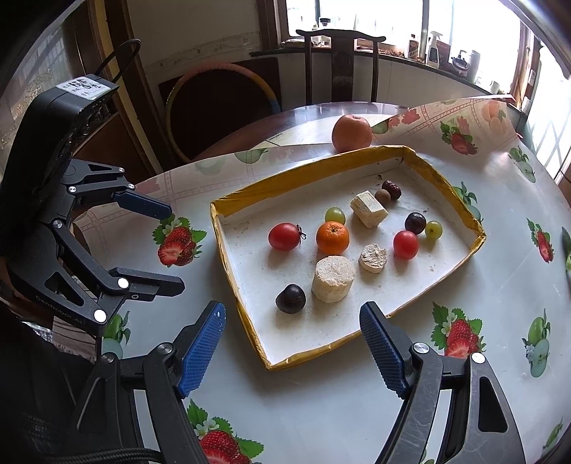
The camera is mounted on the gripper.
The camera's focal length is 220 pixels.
Estimate the distance from the camera to pixel (268,295). Use centimeters. Answer in JSON.
Answer: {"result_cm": 21.3}
Estimate the distance from the camera to pixel (241,233). Use centimeters. Answer in JSON.
Answer: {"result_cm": 25.7}
Estimate the distance from the camera to pixel (286,427). Use centimeters. Answer in JSON.
Answer: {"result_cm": 13.9}
Estimate the distance from the camera to pixel (406,311). Use centimeters. Answer in JSON.
Answer: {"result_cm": 19.6}
Estimate the distance from the camera to pixel (140,119). Use centimeters. Answer in JSON.
Answer: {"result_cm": 94.1}
